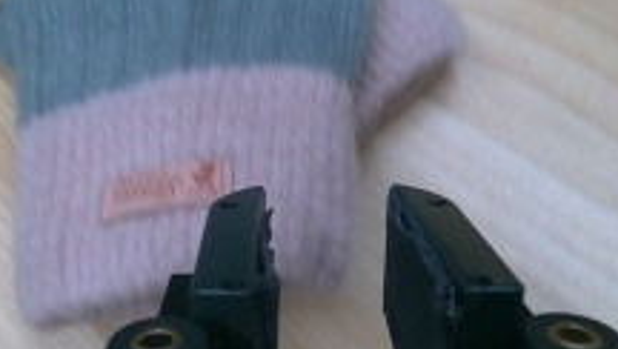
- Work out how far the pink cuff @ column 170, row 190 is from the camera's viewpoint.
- 13.0 centimetres.
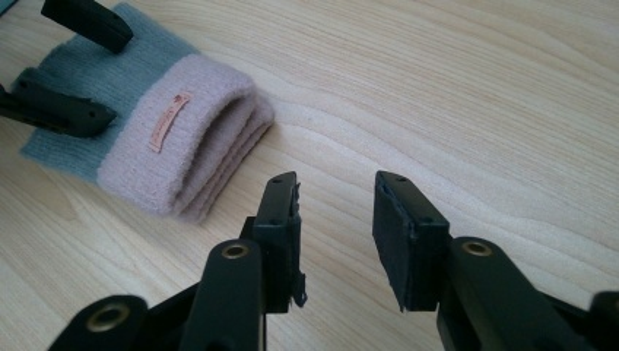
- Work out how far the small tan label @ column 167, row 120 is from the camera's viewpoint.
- 14.7 centimetres.
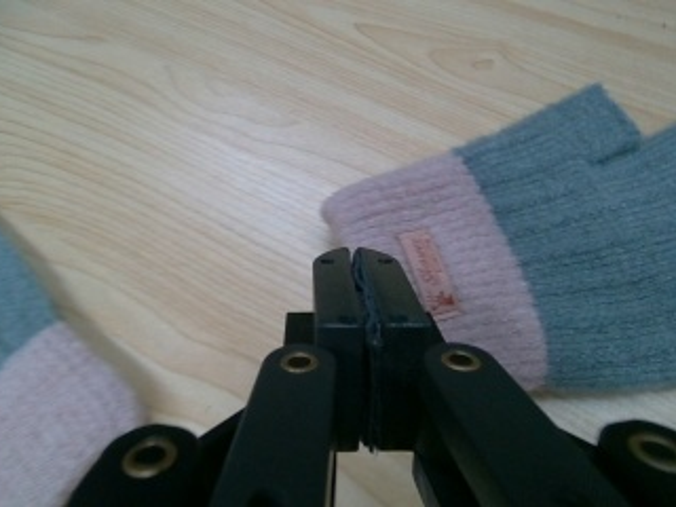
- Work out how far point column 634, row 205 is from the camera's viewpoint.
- 16.3 centimetres.
